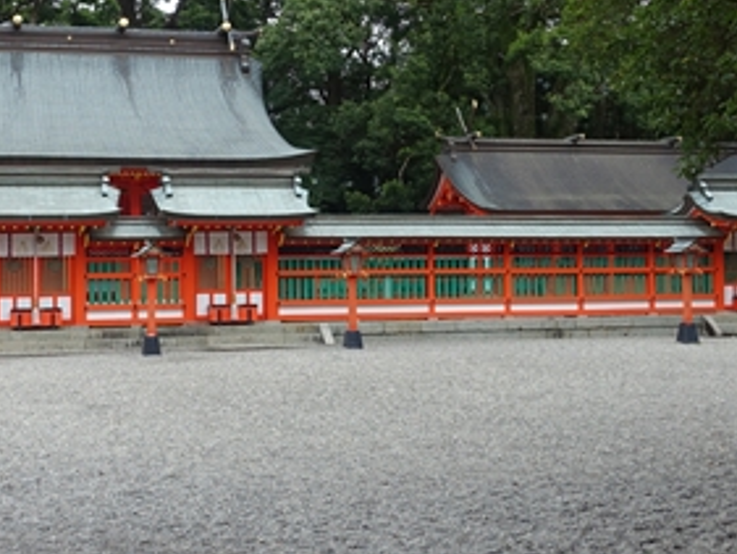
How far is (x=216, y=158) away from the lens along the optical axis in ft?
74.2

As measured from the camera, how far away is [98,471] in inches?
322

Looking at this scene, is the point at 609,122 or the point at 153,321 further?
the point at 609,122

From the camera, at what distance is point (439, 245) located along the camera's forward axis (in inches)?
806

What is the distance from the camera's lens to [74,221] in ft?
59.6

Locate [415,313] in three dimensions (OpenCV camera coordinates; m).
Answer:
(0.88, 0.67, 20.38)

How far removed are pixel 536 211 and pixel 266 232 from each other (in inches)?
307

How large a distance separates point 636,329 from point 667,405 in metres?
9.63

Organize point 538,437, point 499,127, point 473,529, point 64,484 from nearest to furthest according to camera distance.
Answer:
point 473,529 < point 64,484 < point 538,437 < point 499,127

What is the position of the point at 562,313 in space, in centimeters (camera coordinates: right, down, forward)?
(378, 68, 2102)

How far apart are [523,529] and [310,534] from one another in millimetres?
1272

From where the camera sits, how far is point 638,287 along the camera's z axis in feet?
70.8

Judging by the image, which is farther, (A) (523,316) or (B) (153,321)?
(A) (523,316)

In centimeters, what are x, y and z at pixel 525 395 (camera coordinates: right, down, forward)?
(179, 133, 1235)

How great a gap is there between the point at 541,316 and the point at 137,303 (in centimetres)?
774

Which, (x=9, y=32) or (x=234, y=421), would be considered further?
(x=9, y=32)

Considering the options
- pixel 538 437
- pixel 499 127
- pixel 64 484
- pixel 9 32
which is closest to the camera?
pixel 64 484

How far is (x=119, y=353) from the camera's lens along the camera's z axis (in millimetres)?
17693

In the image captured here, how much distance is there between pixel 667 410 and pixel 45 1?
93.8 ft

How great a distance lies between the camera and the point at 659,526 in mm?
6515

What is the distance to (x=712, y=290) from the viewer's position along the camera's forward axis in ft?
71.7

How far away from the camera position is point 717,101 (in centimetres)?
764

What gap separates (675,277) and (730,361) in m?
5.83
